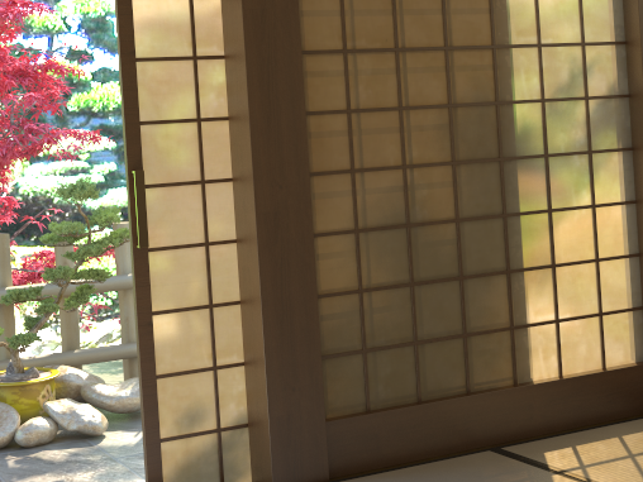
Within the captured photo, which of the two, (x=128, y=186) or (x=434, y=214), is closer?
(x=128, y=186)

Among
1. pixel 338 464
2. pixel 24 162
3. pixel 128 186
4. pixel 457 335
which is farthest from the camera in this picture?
pixel 24 162

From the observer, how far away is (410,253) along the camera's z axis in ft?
15.9

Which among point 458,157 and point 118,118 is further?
point 118,118

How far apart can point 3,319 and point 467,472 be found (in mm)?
3237

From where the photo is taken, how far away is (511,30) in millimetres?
5078

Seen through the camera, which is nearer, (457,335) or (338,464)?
(338,464)

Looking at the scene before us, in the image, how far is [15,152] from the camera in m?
6.96

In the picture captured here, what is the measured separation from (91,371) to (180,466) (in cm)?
372

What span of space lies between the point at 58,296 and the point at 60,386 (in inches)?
20.8

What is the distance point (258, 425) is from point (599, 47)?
2.38m

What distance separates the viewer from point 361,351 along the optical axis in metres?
4.76

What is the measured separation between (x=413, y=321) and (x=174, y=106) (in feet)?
4.55

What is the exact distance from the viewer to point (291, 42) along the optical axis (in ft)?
14.5

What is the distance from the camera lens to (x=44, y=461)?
17.8ft

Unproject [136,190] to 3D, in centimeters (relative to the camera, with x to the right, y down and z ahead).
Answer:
(-71, -19, 428)

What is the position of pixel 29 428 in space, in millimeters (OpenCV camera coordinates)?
(-1475, 950, 5656)

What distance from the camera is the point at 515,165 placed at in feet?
16.8

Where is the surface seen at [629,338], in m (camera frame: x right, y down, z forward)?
(1.43, 0.45, 5.49)

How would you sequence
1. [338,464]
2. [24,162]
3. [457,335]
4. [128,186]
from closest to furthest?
[128,186], [338,464], [457,335], [24,162]

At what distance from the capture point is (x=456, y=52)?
16.2 ft

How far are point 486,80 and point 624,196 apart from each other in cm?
95

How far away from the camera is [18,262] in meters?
10.3
